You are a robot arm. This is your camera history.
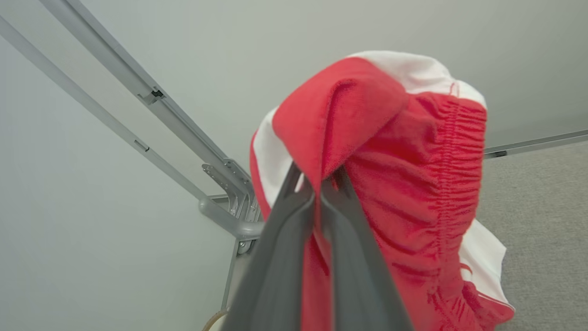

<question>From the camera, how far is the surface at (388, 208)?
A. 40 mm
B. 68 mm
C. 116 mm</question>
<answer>C</answer>
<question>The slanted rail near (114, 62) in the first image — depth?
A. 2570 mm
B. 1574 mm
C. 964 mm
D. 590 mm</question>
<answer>D</answer>
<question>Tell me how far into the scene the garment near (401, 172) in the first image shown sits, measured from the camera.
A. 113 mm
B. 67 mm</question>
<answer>A</answer>
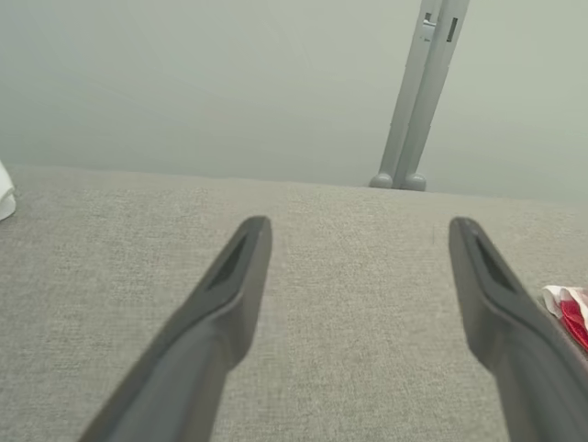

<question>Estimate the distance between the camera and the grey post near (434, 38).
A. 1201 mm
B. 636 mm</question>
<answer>B</answer>
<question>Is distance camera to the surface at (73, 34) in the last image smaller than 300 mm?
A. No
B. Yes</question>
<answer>A</answer>
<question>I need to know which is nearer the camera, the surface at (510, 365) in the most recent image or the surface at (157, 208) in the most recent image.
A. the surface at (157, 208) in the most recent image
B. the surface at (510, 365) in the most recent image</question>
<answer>B</answer>
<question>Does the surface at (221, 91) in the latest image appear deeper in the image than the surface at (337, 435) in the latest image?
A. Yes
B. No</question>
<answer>A</answer>
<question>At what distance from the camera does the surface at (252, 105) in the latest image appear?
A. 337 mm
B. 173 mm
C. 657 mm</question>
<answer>C</answer>
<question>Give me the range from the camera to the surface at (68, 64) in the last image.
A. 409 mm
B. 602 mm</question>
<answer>B</answer>
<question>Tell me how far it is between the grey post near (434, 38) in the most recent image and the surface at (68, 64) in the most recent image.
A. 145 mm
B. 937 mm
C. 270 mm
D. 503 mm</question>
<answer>D</answer>
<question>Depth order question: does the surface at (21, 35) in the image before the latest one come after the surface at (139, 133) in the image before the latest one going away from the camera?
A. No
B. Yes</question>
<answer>A</answer>
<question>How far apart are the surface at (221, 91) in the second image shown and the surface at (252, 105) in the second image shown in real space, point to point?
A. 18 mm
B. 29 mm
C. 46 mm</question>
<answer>C</answer>
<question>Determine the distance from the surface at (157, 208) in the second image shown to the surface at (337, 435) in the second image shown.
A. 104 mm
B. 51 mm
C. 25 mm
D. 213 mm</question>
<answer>D</answer>
